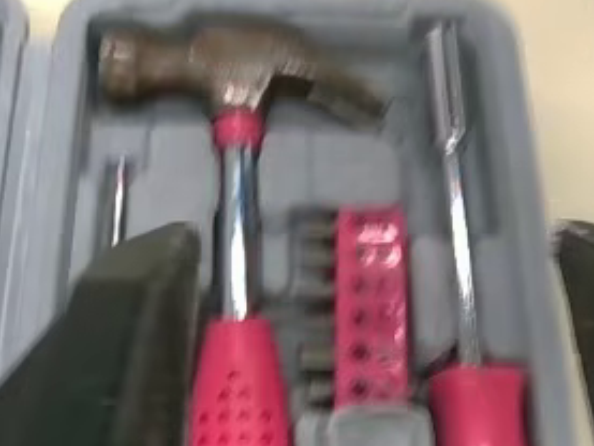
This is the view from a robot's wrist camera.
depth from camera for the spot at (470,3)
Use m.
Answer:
around 0.221 m
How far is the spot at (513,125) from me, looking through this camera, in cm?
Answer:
around 20.9 cm
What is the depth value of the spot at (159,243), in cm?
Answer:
around 9.4 cm
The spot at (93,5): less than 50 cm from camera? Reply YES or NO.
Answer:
YES
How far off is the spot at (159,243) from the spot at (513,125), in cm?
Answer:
around 13.6 cm
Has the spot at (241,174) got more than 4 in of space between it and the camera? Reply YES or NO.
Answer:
YES
